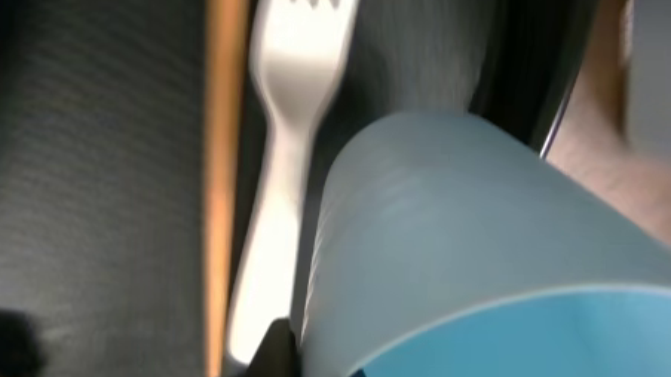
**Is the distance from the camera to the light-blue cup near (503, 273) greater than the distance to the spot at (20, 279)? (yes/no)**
no

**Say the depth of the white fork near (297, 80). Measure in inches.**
5.4 in

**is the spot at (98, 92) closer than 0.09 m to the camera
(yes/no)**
no

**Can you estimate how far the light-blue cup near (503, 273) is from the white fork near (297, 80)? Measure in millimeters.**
90 mm

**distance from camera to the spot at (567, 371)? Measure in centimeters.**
11.8 cm

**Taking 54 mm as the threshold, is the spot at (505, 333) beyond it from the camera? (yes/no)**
yes

